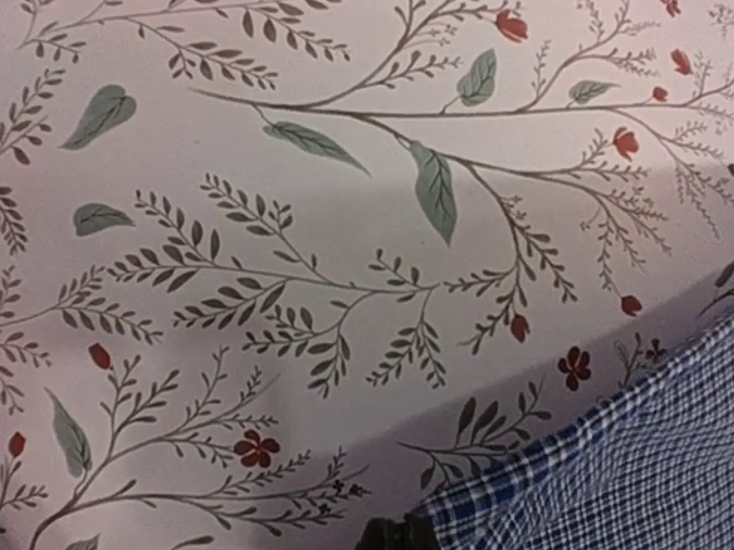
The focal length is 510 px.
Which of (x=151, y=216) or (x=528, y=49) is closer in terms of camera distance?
(x=151, y=216)

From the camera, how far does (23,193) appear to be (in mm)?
159

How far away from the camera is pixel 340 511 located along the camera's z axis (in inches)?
6.68

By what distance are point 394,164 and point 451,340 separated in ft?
0.223

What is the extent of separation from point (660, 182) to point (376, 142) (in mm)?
135

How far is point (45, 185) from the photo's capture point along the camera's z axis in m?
0.161

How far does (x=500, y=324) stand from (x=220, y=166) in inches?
4.65

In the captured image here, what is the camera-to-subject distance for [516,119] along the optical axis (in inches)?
7.71

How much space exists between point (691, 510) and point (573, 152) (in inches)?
6.57

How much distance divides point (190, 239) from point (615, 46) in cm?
21.1

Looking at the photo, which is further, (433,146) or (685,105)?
(685,105)

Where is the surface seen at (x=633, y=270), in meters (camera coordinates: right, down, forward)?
(0.116, -0.002, 0.201)

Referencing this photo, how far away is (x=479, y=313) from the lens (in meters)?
0.186

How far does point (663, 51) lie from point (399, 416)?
0.224m

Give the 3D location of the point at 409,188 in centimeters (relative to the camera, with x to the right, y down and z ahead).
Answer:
(1.6, -3.2, 18.5)

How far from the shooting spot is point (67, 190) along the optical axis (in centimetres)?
16.2

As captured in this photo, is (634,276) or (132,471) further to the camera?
(634,276)

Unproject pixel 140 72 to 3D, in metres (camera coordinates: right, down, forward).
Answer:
(-0.086, -0.077, 0.170)

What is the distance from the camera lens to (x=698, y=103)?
21.9cm

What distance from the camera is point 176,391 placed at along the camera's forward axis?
6.44 inches

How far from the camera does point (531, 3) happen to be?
0.668 ft
